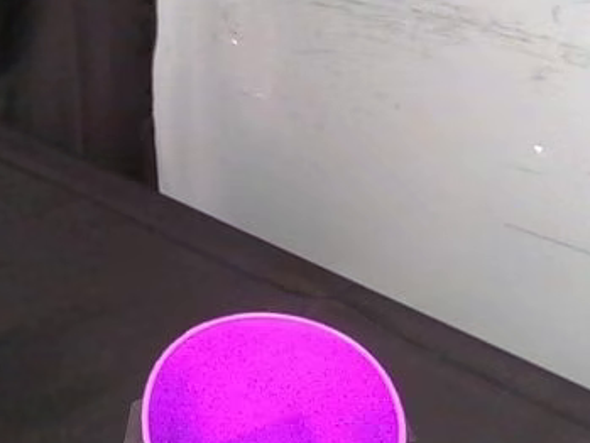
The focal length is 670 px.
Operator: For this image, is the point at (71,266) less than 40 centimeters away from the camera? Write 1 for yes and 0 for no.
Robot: 0
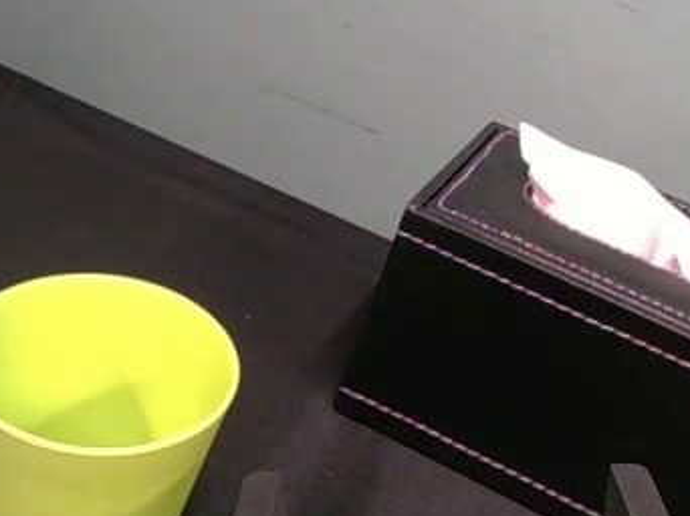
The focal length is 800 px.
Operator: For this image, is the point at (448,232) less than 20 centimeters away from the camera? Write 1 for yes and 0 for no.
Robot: 0
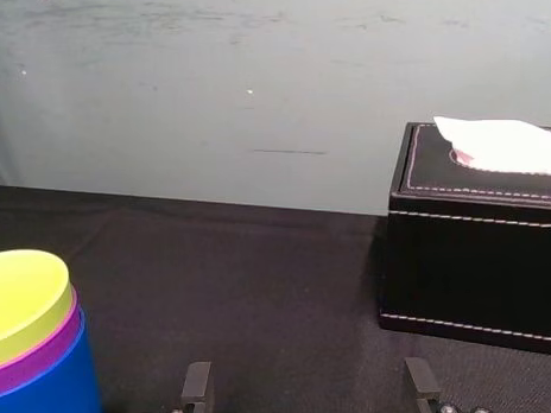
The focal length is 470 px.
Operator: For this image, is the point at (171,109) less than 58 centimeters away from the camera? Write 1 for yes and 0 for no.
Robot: 0
